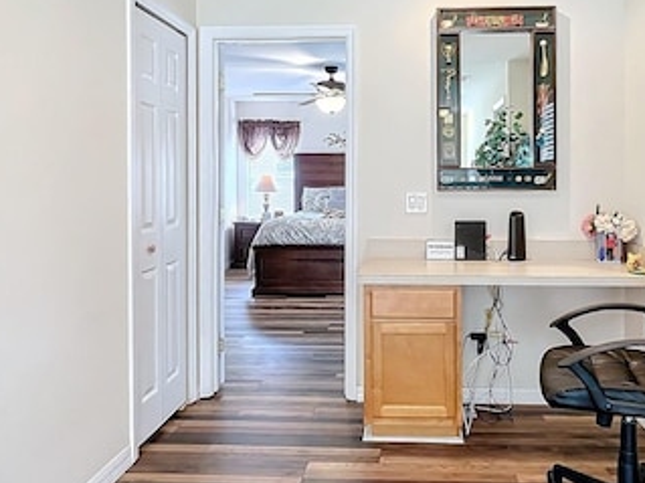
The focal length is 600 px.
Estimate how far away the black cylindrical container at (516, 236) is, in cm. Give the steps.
Edge pixels: (516, 210), (516, 262)
Actual size ≈ 27.9 cm
Size in pixels = 262 − 210 = 52 px
Distance from the camera = focal length × actual size / size in pixels = 600 × 27.9 / 52 = 321.9 cm
